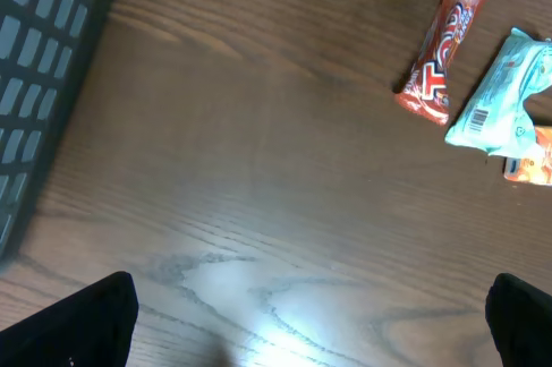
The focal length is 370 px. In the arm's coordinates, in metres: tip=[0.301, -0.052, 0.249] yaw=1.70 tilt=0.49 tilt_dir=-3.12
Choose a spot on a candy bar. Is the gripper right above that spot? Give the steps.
Candy bar: at (452, 27)
Spot straight below the gripper: (293, 205)
Gap right in the picture ≈ 0.143 m
Gap up in the picture ≈ 0.167 m
Picture right, in the arm's axes = (cos(yaw), sin(yaw)) = (cos(1.70), sin(1.70)) = (-0.129, 0.992)
Picture up, in the arm's axes = (-sin(yaw), cos(yaw)) = (-0.992, -0.129)
Move = gap right × picture right + gap up × picture up = 0.143 × (-0.129, 0.992) + 0.167 × (-0.992, -0.129) = (-0.184, 0.120) m
Goal = tip + move = (0.301, -0.052) + (-0.184, 0.120) = (0.117, 0.068) m
Distance to move = √((-0.184)² + 0.120²) = 0.220 m
Lined up (within 0.02 m)? 0.220 ≥ 0.02, so no
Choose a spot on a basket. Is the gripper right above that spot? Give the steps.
Basket: at (2, 107)
Spot straight below the gripper: (293, 205)
Gap right in the picture ≈ -0.200 m
Gap up in the picture ≈ 0.073 m
Picture right, in the arm's axes = (cos(yaw), sin(yaw)) = (cos(1.70), sin(1.70)) = (-0.129, 0.992)
Picture up, in the arm's axes = (-sin(yaw), cos(yaw)) = (-0.992, -0.129)
Move = gap right × picture right + gap up × picture up = -0.200 × (-0.129, 0.992) + 0.073 × (-0.992, -0.129) = (-0.047, -0.208) m
Goal = tip + move = (0.301, -0.052) + (-0.047, -0.208) = (0.254, -0.260) m
Distance to move = √((-0.047)² + (-0.208)²) = 0.213 m
Lined up (within 0.02 m)? 0.213 ≥ 0.02, so no
